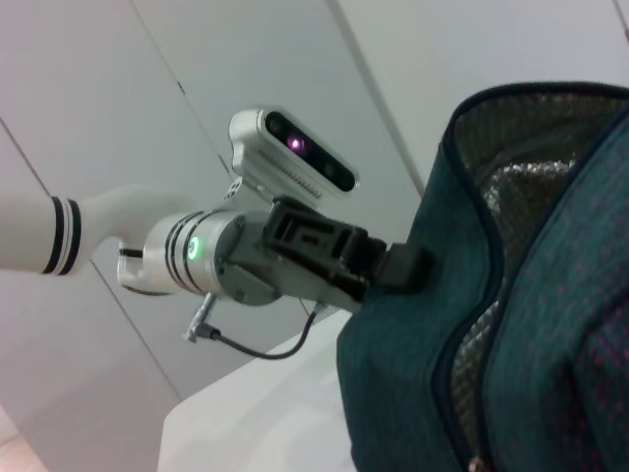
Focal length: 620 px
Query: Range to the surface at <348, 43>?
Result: Looks like 133.1 centimetres.
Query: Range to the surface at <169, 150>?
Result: Looks like 133.9 centimetres.
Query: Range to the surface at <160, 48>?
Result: Looks like 129.8 centimetres.
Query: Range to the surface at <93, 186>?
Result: Looks like 133.7 centimetres.
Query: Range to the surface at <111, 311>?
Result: Looks like 139.0 centimetres.
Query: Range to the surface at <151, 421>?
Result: Looks like 144.9 centimetres.
